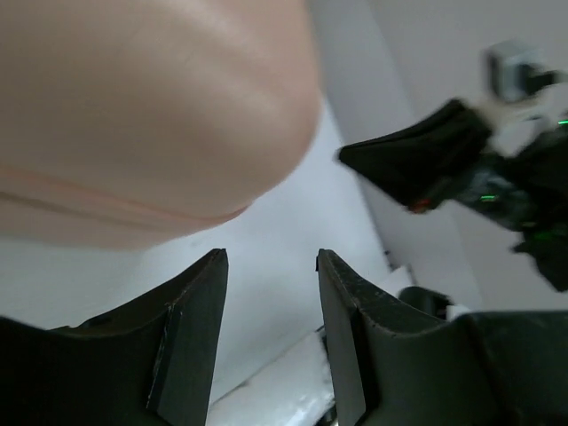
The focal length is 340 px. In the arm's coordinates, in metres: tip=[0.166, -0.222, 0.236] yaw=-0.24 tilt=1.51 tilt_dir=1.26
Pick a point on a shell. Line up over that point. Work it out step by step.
Shell: pixel (152, 116)
Going straight down, the gripper lands at: (72, 345)
Offset right in the image ≈ -0.060 m (as if seen from straight overhead; perspective puts the point's pixel right of the landing spot)
Offset up in the image ≈ 0.055 m
Image right, in the arm's axes = (cos(yaw), sin(yaw)) = (cos(-0.24), sin(-0.24)) = (0.971, -0.238)
Image up, in the arm's axes = (-sin(yaw), cos(yaw)) = (0.238, 0.971)
Move = offset right × image right + offset up × image up = -0.060 × (0.971, -0.238) + 0.055 × (0.238, 0.971) = (-0.045, 0.068) m
New position = tip + move = (0.166, -0.222) + (-0.045, 0.068) = (0.121, -0.154) m
Length of the move = √((-0.045)² + 0.068²) = 0.082 m
Lined up before the move (within 0.02 m)? 0.082 ≥ 0.02, so no
